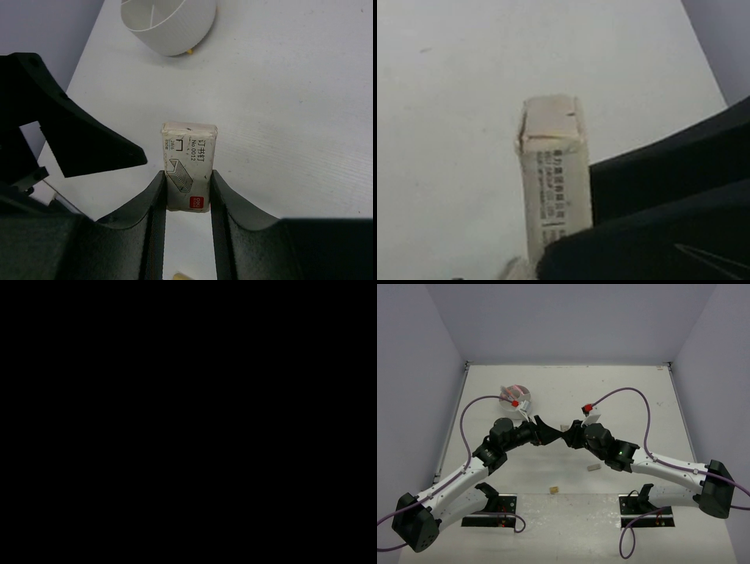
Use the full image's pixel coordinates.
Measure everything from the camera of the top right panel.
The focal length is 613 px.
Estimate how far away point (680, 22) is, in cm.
70.5
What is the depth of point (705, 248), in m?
0.169
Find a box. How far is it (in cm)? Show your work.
Location: (554, 177)
Opposite edges: (524, 202), (590, 197)
Span in pixels = √((590 - 524)² + (202 - 197)²) = 66 px
Physical span ≈ 1.7 cm
Depth = focal length · physical span / span in pixels = 613 · 1.7 / 66 = 15.8 cm
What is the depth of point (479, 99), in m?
0.425
